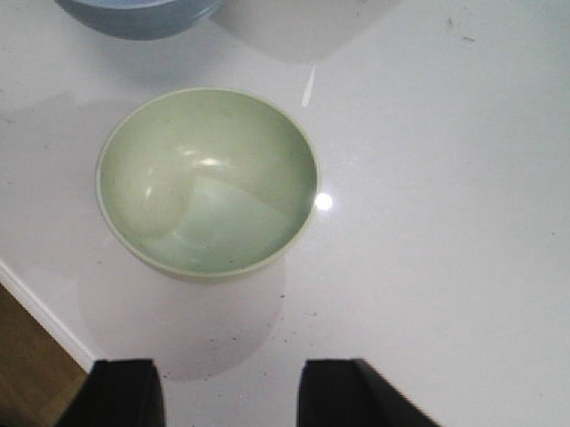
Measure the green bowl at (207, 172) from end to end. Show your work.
Physical size ≈ 12.8 cm
Edge pixels: (97, 182), (317, 182)
Size in the image = 317 - 97 = 220 px
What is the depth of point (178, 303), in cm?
35.5
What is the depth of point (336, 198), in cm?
39.1
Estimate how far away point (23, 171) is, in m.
0.395
